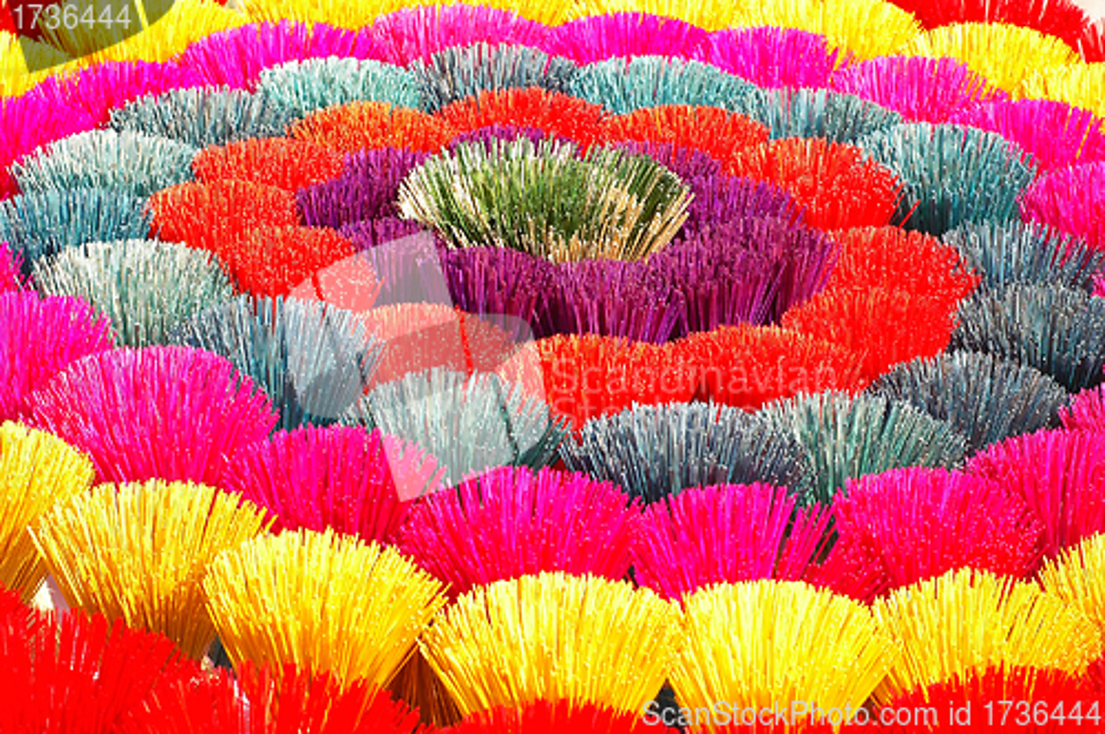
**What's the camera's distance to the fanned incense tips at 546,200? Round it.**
Around 3.2 meters.

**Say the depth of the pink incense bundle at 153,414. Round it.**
About 2.5 meters.

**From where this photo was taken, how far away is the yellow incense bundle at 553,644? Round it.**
I'd estimate 2.1 meters.

